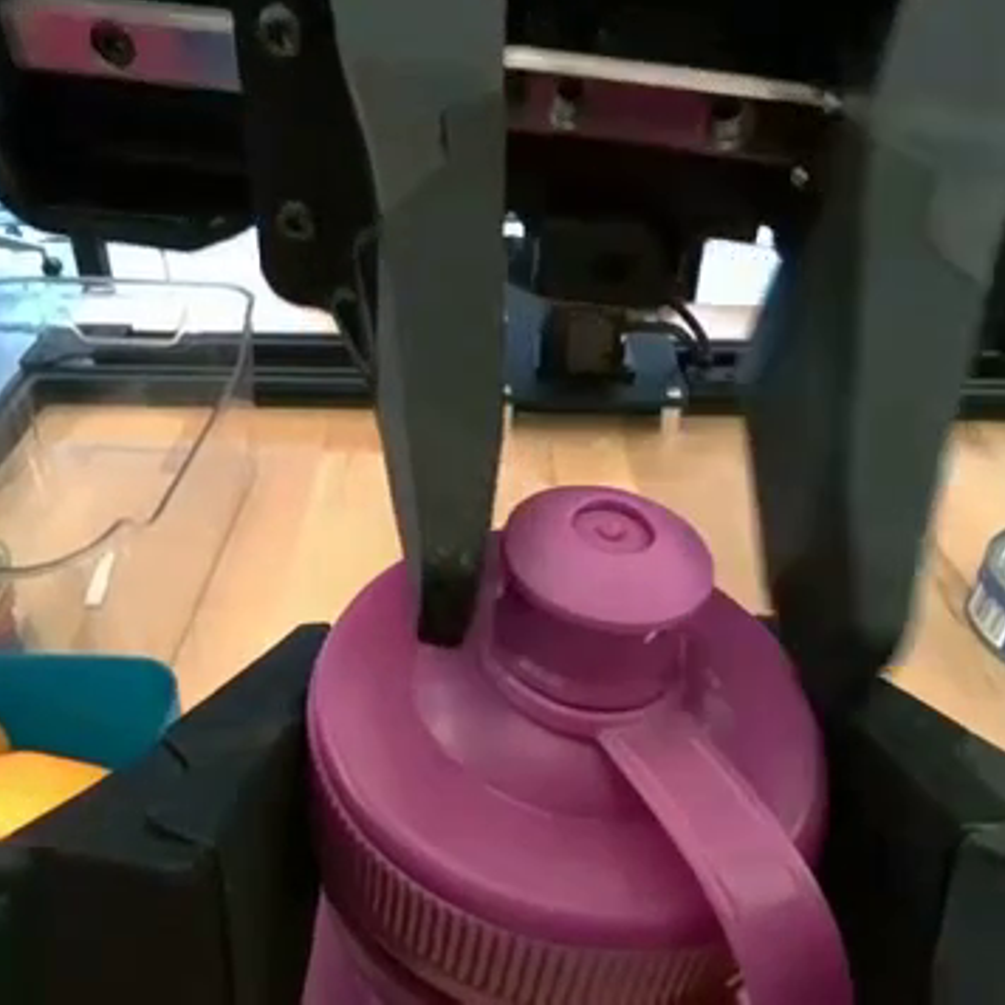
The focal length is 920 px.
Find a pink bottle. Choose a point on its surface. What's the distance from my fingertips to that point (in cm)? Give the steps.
Where the fingertips would meet: at (511, 666), depth ≈ 11.0 cm
Pink bottle: at (571, 783), depth ≈ 7.4 cm
Ahead = object depth - fingertip depth = 7.4 - 11.0 = -3.6 cm
Right of the fingertips ≈ 0.2 cm
Down from the fingertips ≈ 0.3 cm
Distance = sqrt(ahead^2 + right^2 + down^2) = sqrt((-3.6)^2 + 0.2^2 + 0.3^2) = 3.6 cm
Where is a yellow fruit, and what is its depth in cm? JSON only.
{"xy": [18, 783], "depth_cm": 28.6}
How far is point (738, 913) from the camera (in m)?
0.065
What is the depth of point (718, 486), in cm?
53.2
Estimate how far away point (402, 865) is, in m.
0.073
